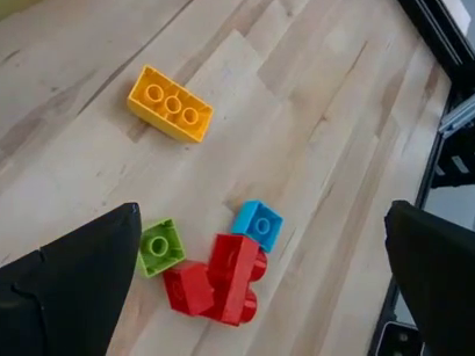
Measured left/right from the fingertips, the lime-green block at (160, 246) sits six centimetres left.
In end-effector coordinates, the vertical delta from the gripper's pointing axis to the red block at (189, 288) is twelve centimetres down.
The side offset from the fingertips to the red block at (189, 288) works out to four centimetres left.
The orange block at (160, 101) lies roughly nineteen centimetres from the fingertips.
The z-distance from the camera to the lime-green block at (160, 246) is twenty-six centimetres.
Relative to where the jaws point in the wrist view, the lime-green block at (160, 246) is ten centimetres down.
Seen from the wrist camera, the blue block at (259, 223) sits off the gripper axis vertically, at eleven centimetres down.
